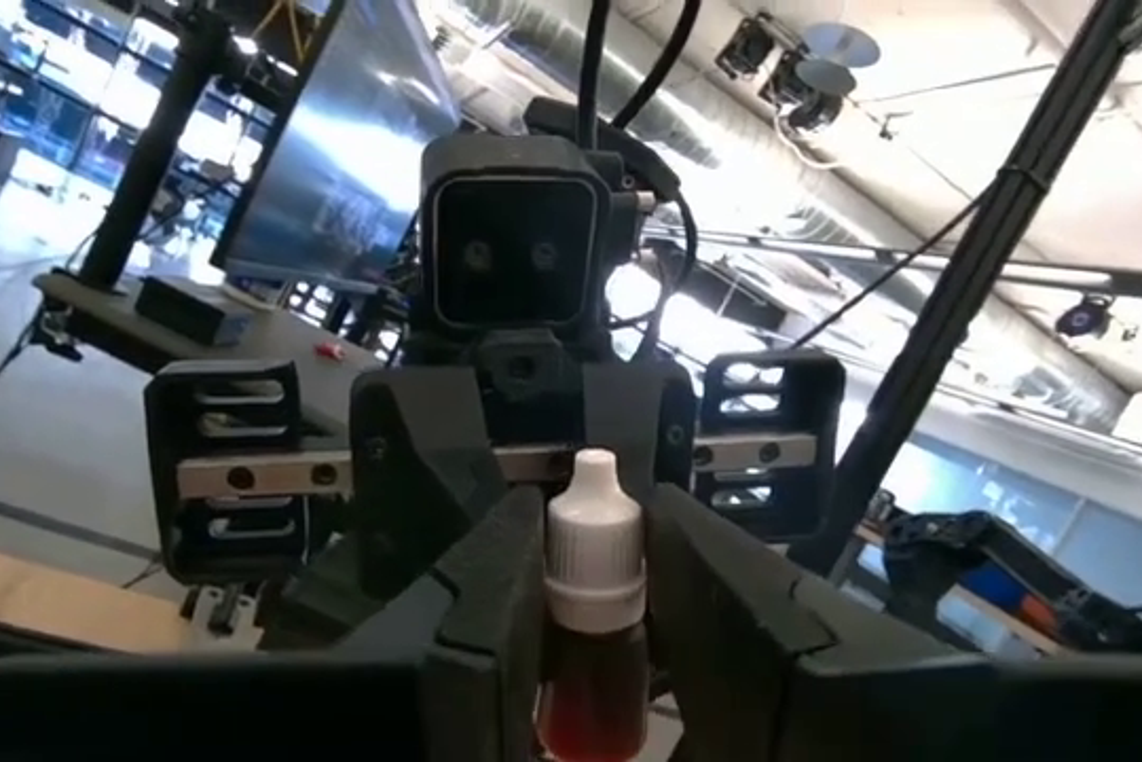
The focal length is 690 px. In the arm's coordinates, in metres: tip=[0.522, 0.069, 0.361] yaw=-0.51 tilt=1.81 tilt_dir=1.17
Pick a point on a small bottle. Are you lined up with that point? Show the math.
Small bottle: pixel (597, 538)
Where the gripper would land if lowered vertically: (589, 507)
Offset right in the image ≈ 0.001 m
Offset up in the image ≈ -0.012 m
Image right, in the arm's axes = (cos(yaw), sin(yaw)) = (cos(-0.51), sin(-0.51)) = (0.873, -0.488)
Image up, in the arm's axes = (-sin(yaw), cos(yaw)) = (0.488, 0.873)
Move = offset right × image right + offset up × image up = 0.001 × (0.873, -0.488) + (-0.012) × (0.488, 0.873) = (-0.005, -0.011) m
Goal = tip + move = (0.522, 0.069) + (-0.005, -0.011) = (0.517, 0.058) m
Distance to move = √((-0.005)² + (-0.011)²) = 0.012 m
Lined up (within 0.02 m)? 0.012 < 0.02, so yes
